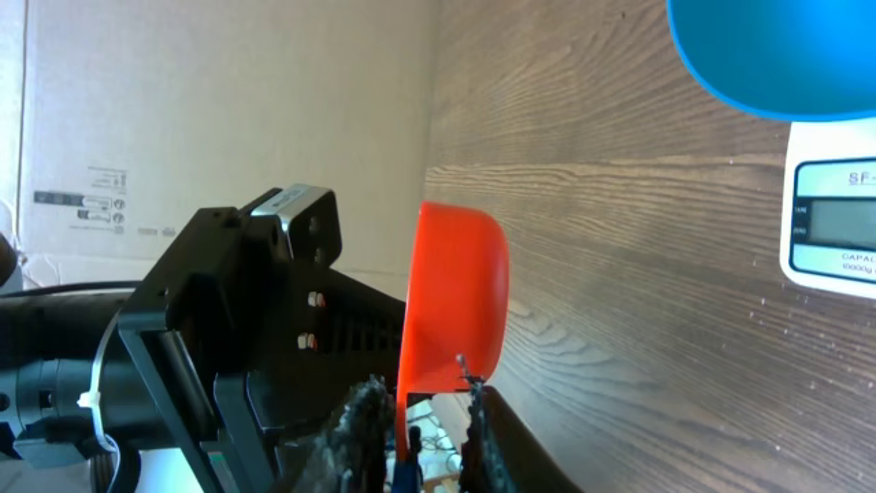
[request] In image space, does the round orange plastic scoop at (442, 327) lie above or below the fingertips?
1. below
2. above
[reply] 2
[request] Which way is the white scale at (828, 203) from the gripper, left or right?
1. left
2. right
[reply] 2
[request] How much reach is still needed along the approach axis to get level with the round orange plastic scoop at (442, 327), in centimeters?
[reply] 2.1 centimeters
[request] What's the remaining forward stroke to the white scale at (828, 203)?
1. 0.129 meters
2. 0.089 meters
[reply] 1
